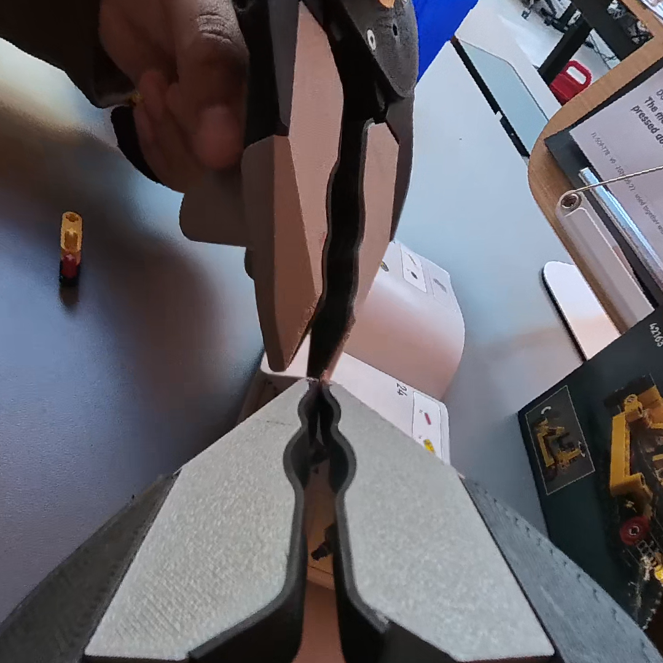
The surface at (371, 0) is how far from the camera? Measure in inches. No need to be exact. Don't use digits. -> seven inches
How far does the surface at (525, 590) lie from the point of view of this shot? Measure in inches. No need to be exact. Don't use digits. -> three inches
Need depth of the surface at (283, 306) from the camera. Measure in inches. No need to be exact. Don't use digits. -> six inches
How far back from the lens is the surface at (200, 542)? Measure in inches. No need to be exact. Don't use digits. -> three inches
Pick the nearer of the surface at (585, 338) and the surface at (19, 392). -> the surface at (19, 392)
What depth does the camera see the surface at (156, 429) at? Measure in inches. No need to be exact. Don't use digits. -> eight inches
